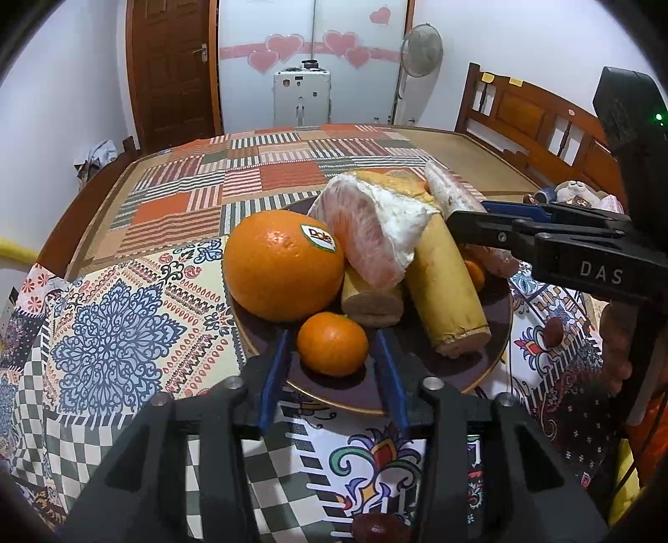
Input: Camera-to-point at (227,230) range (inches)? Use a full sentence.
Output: From the lens, the point at (227,230) is about 20.3 in away.
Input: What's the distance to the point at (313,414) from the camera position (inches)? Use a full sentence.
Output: The camera is separated from the point at (313,414) by 4.8 in.
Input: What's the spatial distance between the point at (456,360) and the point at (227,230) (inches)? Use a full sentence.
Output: A straight line from the point at (456,360) to the point at (227,230) would be 20.0 in long.
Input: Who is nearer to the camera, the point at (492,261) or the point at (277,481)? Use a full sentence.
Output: Of the point at (492,261) and the point at (277,481), the one in front from the camera's view is the point at (277,481).
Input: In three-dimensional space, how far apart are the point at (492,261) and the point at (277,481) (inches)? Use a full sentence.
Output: The actual distance between the point at (492,261) and the point at (277,481) is close to 6.9 in.
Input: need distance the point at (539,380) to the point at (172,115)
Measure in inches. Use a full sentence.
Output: The straight-line distance between the point at (539,380) and the point at (172,115) is 110.9 in.
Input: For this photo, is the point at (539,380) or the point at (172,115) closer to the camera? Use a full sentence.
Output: Of the point at (172,115) and the point at (539,380), the one nearer the lens is the point at (539,380).
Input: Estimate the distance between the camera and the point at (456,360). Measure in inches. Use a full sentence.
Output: Along the camera's viewing axis, the point at (456,360) is 5.1 in out.
